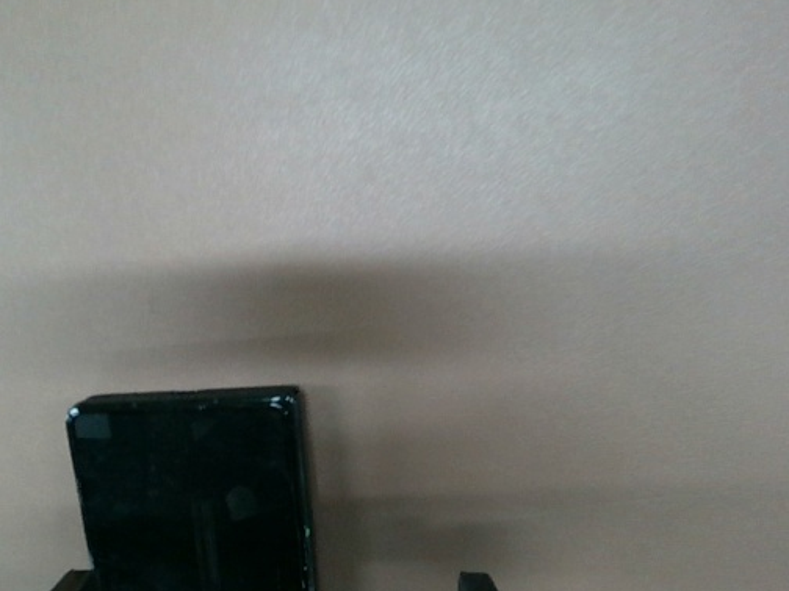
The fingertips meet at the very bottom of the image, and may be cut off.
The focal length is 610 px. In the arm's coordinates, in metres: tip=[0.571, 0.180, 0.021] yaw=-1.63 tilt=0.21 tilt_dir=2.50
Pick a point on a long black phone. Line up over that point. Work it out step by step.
Long black phone: pixel (202, 562)
Spot straight below the gripper: (289, 551)
Offset right in the picture ≈ -0.027 m
Offset up in the picture ≈ -0.006 m
Picture right, in the arm's axes = (cos(yaw), sin(yaw)) = (cos(-1.63), sin(-1.63)) = (-0.059, -0.998)
Picture up, in the arm's axes = (-sin(yaw), cos(yaw)) = (0.998, -0.059)
Move = offset right * picture right + offset up * picture up = -0.027 * (-0.059, -0.998) + (-0.006) * (0.998, -0.059) = (-0.004, 0.027) m
Target = tip + move = (0.571, 0.180) + (-0.004, 0.027) = (0.567, 0.207) m
Distance to move = sqrt((-0.004)^2 + 0.027^2) = 0.027 m
Lined up before the move (within 0.02 m)? 0.027 >= 0.02, so no
